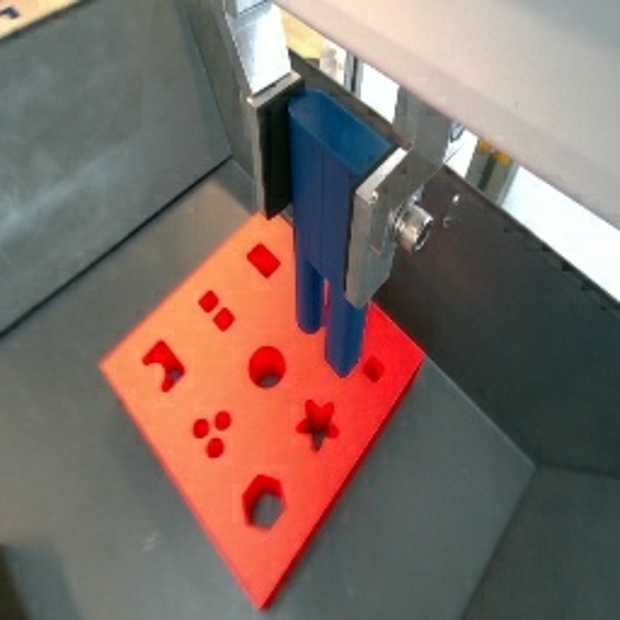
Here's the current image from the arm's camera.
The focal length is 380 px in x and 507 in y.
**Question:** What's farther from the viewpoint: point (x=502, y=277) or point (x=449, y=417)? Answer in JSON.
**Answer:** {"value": "point (x=449, y=417)"}

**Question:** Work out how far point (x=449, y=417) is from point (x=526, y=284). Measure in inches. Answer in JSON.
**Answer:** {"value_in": 5}

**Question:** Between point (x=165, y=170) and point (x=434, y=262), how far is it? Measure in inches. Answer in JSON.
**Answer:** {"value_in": 15}

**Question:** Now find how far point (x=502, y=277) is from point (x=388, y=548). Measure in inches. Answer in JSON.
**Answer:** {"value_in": 9}

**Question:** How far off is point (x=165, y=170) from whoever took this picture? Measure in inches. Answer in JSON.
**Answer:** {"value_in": 21}

